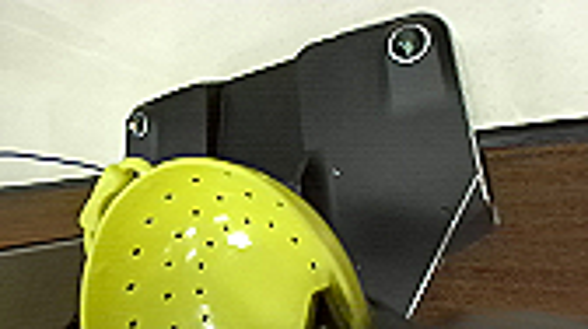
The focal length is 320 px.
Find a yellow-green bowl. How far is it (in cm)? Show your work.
Location: (211, 253)
Edges: (85, 243), (337, 243)
Apparent size = 337 − 85 = 252 px
Real size ≈ 11.0 cm
Depth = focal length × real size ÷ apparent size = 320 × 11.0 ÷ 252 = 14.0 cm
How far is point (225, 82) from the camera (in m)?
0.641
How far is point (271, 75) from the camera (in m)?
0.587
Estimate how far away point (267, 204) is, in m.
0.141
